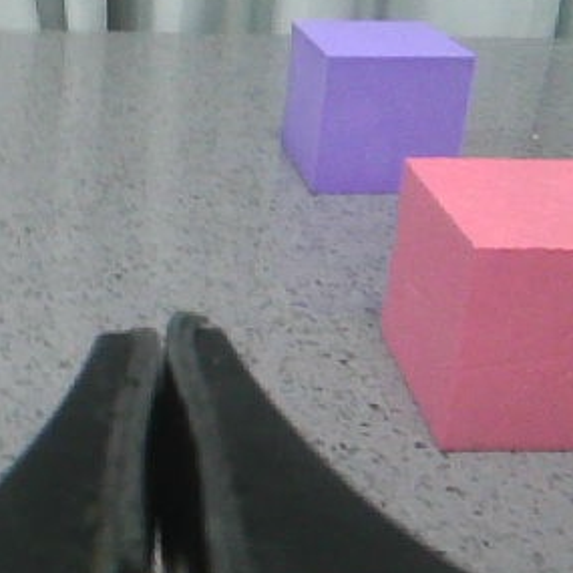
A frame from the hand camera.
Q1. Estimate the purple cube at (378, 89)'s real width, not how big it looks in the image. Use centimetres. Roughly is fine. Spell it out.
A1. eight centimetres

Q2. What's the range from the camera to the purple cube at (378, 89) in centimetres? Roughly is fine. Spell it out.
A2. thirty-nine centimetres

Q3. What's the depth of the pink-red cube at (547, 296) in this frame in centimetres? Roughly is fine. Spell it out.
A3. twenty-four centimetres

